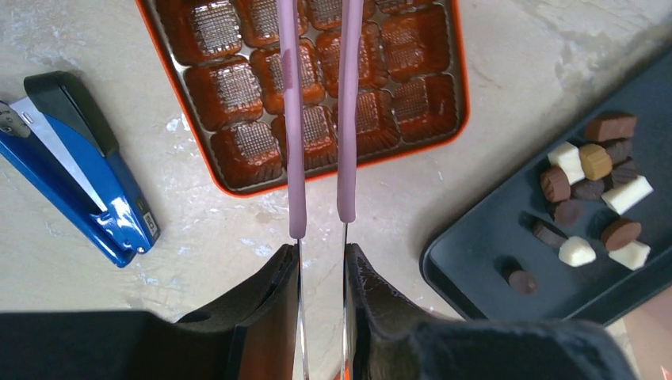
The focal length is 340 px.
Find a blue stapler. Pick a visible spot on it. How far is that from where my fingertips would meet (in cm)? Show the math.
Where the fingertips would meet: pixel (323, 250), depth ~ 14.8 cm
Blue stapler: pixel (59, 144), depth ~ 24.4 cm
Forward = object depth - fingertip depth = 24.4 - 14.8 = 9.6 cm
Right of the fingertips ~ -19.6 cm
Down from the fingertips ~ -6.0 cm
Straight-line distance = sqrt(forward**2 + right**2 + down**2) = sqrt(9.6**2 + (-19.6)**2 + (-6.0)**2) = 22.6 cm
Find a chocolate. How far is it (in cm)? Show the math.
Pixel: (621, 233)
Opposite edges: (614, 221), (628, 244)
Apparent span = sqrt((628 - 614)**2 + (244 - 221)**2) = 27 px
True span ~ 2.6 cm
Distance = focal length * true span / apparent span = 340 * 2.6 / 27 = 32.7 cm
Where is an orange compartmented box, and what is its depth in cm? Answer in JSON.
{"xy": [213, 35], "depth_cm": 24.7}
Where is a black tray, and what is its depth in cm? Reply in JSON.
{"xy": [593, 292], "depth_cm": 38.8}
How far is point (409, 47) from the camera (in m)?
0.261
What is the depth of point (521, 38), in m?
0.271
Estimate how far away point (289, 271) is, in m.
0.106
